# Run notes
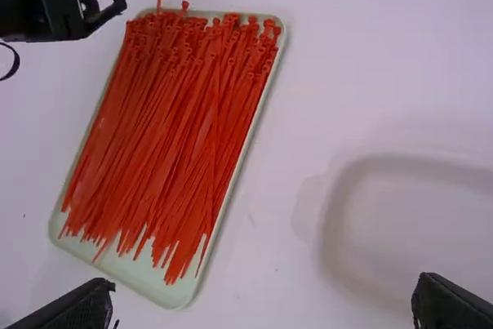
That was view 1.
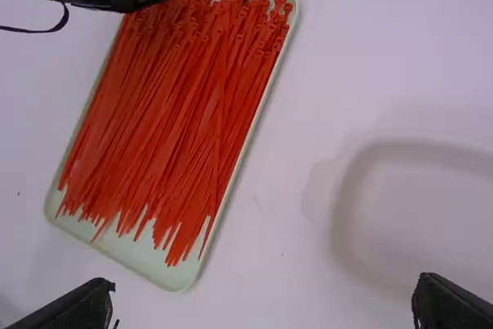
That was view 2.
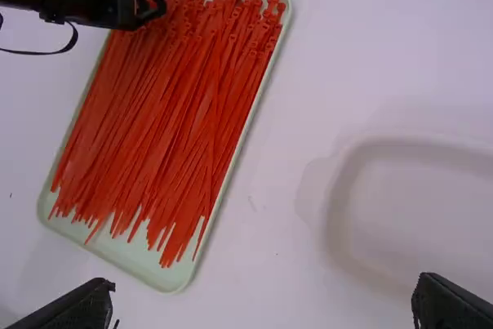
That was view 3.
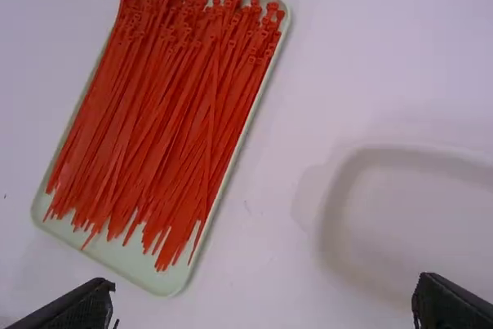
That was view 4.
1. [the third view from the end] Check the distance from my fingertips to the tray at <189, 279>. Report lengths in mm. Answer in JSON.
{"answer_mm": 284}
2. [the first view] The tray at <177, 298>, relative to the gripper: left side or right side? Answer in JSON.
{"answer": "left"}
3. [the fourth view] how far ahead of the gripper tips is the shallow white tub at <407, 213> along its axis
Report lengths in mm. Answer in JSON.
{"answer_mm": 183}
